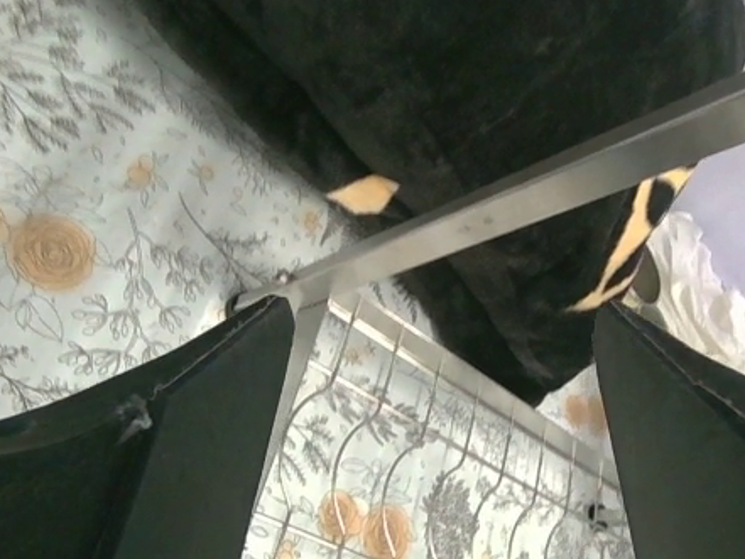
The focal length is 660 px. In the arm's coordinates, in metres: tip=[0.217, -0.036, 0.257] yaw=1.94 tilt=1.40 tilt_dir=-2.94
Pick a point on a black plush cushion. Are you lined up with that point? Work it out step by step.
Black plush cushion: pixel (426, 5)
Going straight down, the gripper lands at: (64, 439)
Gap right in the picture ≈ 0.066 m
Gap up in the picture ≈ 0.201 m
Picture right, in the arm's axes = (cos(yaw), sin(yaw)) = (cos(1.94), sin(1.94)) = (-0.361, 0.933)
Picture up, in the arm's axes = (-sin(yaw), cos(yaw)) = (-0.933, -0.361)
Move = gap right × picture right + gap up × picture up = 0.066 × (-0.361, 0.933) + 0.201 × (-0.933, -0.361) = (-0.211, -0.011) m
New position = tip + move = (0.217, -0.036) + (-0.211, -0.011) = (0.006, -0.047) m
Distance to move = √((-0.211)² + (-0.011)²) = 0.211 m
Lined up (within 0.02 m)? 0.211 ≥ 0.02, so no
